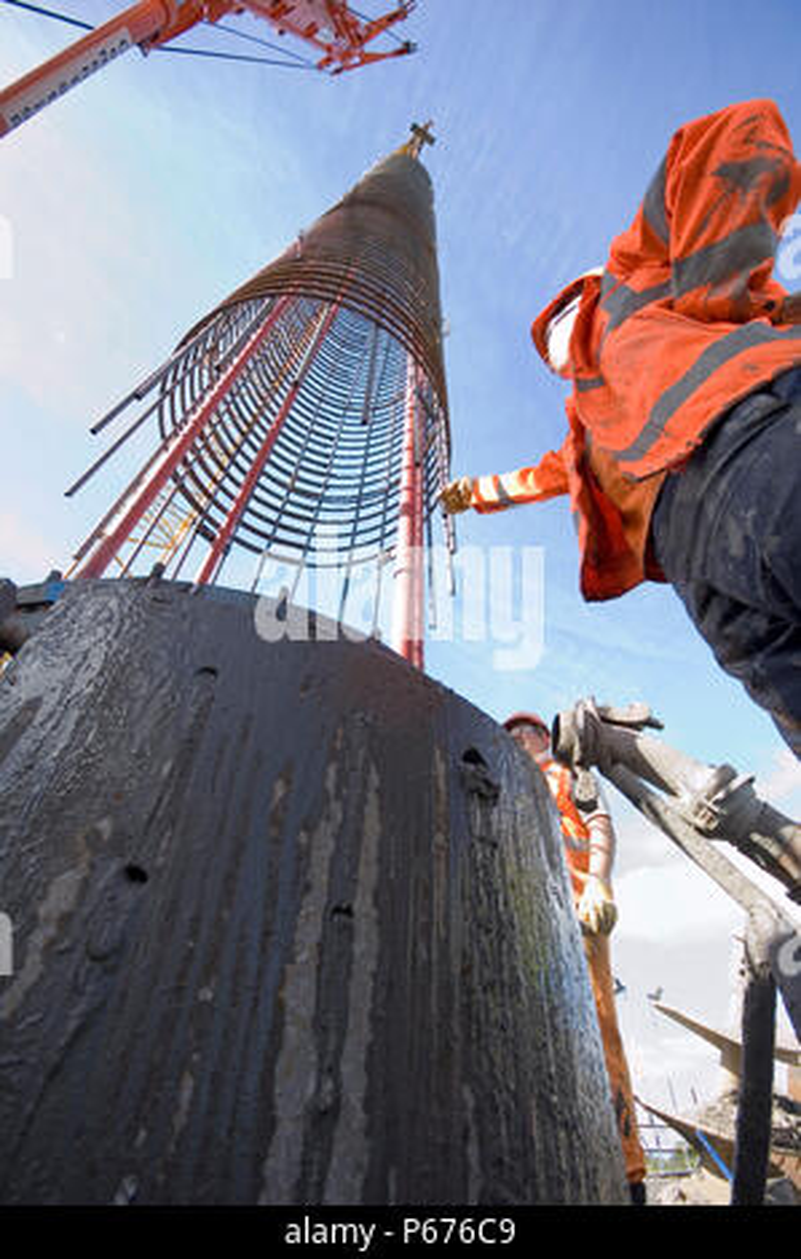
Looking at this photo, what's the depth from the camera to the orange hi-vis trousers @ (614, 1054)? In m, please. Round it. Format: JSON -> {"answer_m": 2.3}
